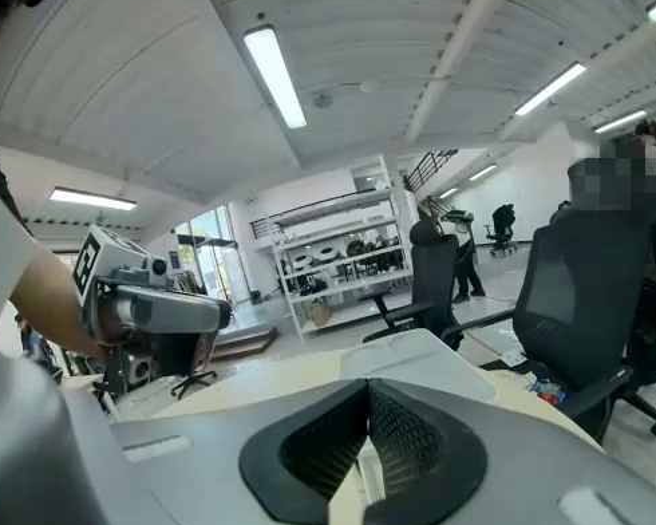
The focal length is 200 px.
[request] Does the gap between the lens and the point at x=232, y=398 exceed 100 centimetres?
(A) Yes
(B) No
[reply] B
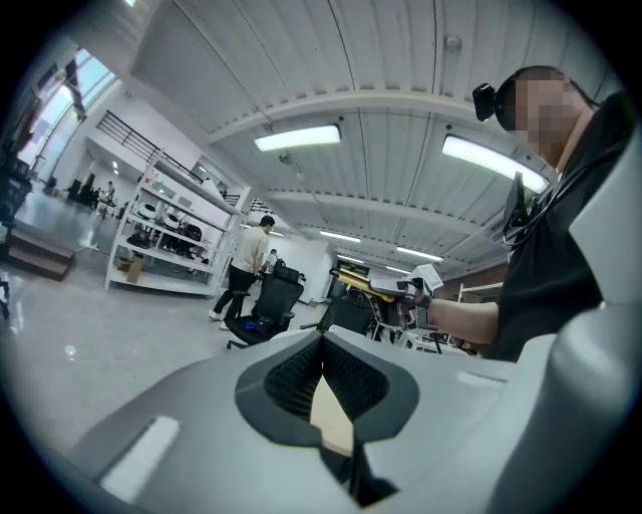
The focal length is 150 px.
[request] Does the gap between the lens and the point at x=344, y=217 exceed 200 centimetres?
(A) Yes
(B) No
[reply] A
